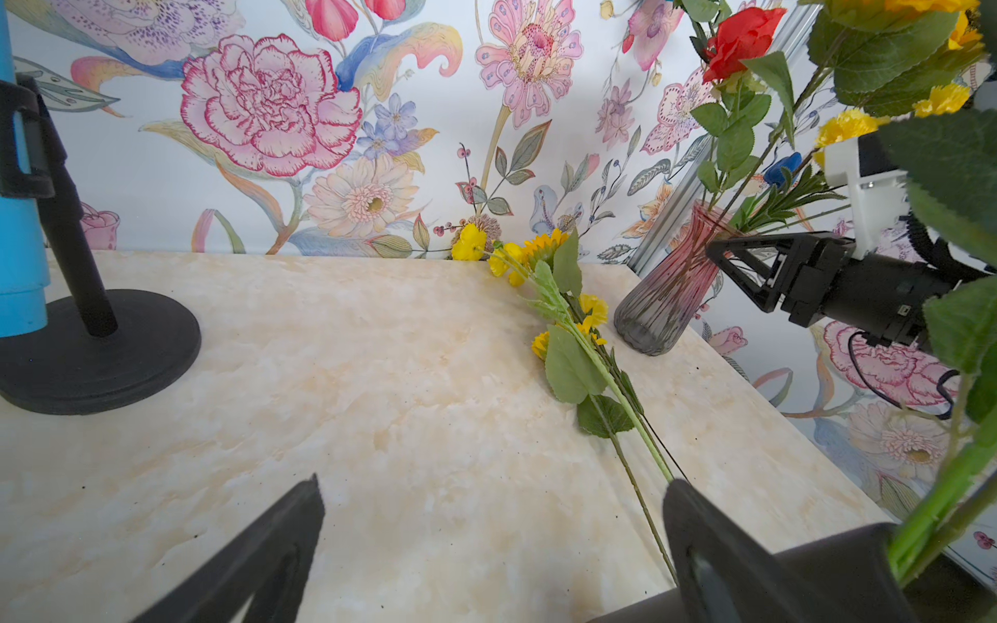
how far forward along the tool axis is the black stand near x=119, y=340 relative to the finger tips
Approx. 16.7 centimetres
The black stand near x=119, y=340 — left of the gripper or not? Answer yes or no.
Yes
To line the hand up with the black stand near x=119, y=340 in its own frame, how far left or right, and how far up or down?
Left 29.0 centimetres, down 5.8 centimetres
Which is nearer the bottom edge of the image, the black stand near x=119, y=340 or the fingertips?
The fingertips
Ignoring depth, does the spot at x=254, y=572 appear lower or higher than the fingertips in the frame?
Lower
